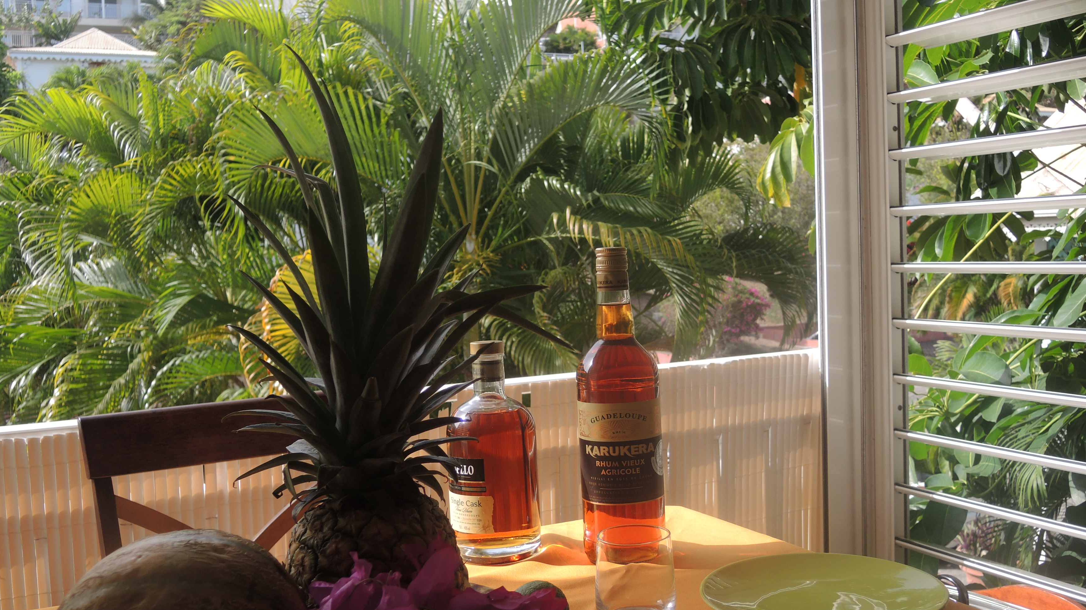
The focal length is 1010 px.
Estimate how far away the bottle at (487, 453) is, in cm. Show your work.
Edges: (485, 341), (497, 564)
Actual size ≈ 23.1 cm
Size in the image = √((497 − 485)² + (564 − 341)²) = 223 px
Depth = focal length × actual size / size in the image = 1010 × 23.1 / 223 = 104.6 cm
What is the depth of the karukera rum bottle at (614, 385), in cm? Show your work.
Edges: (609, 247), (624, 523)
Actual size ≈ 28.0 cm
Size in the image = √((624 − 609)² + (523 − 247)²) = 276 px
Depth = focal length × actual size / size in the image = 1010 × 28.0 / 276 = 102.5 cm
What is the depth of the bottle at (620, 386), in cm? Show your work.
Edges: (612, 247), (622, 524)
Actual size ≈ 28.0 cm
Size in the image = √((622 − 612)² + (524 − 247)²) = 277 px
Depth = focal length × actual size / size in the image = 1010 × 28.0 / 277 = 102.1 cm
